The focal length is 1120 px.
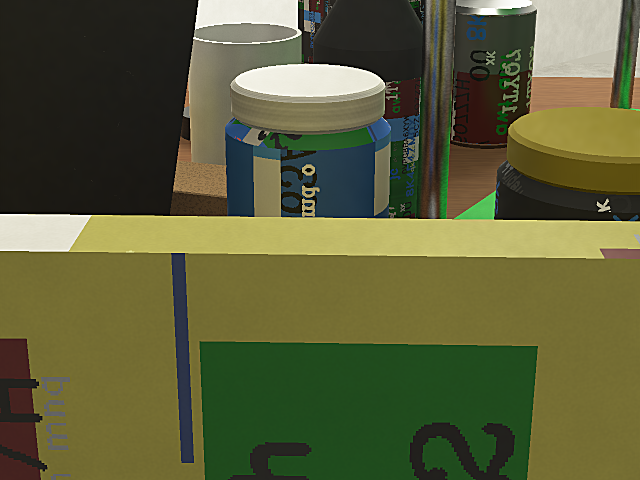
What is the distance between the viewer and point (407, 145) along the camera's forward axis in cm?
65.1

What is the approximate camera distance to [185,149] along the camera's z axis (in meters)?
0.880

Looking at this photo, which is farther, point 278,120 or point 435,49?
point 435,49

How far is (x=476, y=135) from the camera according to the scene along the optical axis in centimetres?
87.7

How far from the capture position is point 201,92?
0.762m

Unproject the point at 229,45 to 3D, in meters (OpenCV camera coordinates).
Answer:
(-0.060, -0.129, 0.739)

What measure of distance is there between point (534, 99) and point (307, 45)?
0.263 metres

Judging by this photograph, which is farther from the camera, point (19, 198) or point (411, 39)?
point (411, 39)

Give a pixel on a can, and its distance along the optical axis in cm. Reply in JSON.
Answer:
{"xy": [491, 70], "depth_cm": 85.7}

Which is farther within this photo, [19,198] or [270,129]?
[19,198]

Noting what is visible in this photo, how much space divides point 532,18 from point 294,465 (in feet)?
2.281

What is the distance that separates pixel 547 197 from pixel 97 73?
0.737 feet

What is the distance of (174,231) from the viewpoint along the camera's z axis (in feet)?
0.706

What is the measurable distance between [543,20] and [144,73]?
4726mm

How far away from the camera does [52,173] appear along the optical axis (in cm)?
54.3

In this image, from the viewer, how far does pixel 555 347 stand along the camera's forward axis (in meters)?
0.209

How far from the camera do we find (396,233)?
0.703 feet

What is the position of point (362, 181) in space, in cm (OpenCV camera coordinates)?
(1.7, -2.3, 44.4)
